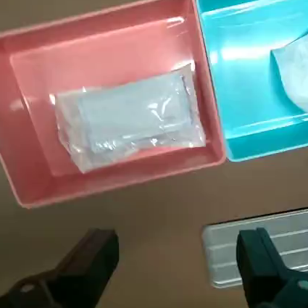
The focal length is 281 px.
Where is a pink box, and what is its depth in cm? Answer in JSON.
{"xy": [119, 180], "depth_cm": 43.5}
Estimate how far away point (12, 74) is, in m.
0.465
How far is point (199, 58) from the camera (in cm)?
43.1
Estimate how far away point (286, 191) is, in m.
0.549
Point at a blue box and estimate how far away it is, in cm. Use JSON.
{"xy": [296, 135], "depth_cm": 46.7}
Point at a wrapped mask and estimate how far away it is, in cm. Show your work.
Location: (129, 120)
Edges: (58, 135), (197, 104)
Size in the image = sqrt((197 - 58)^2 + (135 - 104)^2) = 142 px
Actual size ≈ 25.4 cm
Distance from the camera = focal length * actual size / size in the image = 281 * 25.4 / 142 = 50.3 cm
